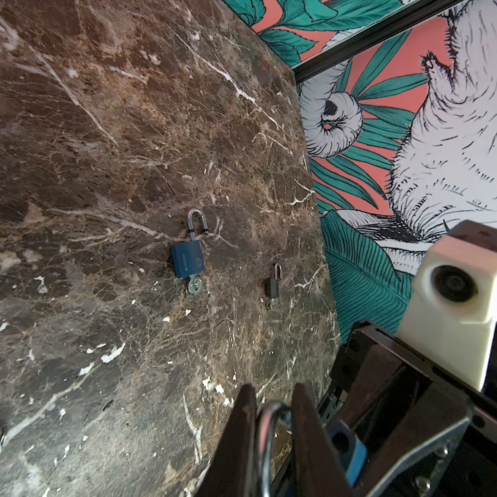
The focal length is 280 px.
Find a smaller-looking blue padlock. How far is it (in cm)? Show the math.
Position in the image: (188, 252)
Opposite edges: (170, 249), (202, 252)
Size in the image = sqrt((202 - 170)**2 + (252 - 249)**2) = 32 px
Real size ~ 3.6 cm
Depth = focal length * real size / size in the image = 280 * 3.6 / 32 = 31.5 cm
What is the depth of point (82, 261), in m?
0.230
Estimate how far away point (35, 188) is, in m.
0.210
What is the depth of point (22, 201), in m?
0.202
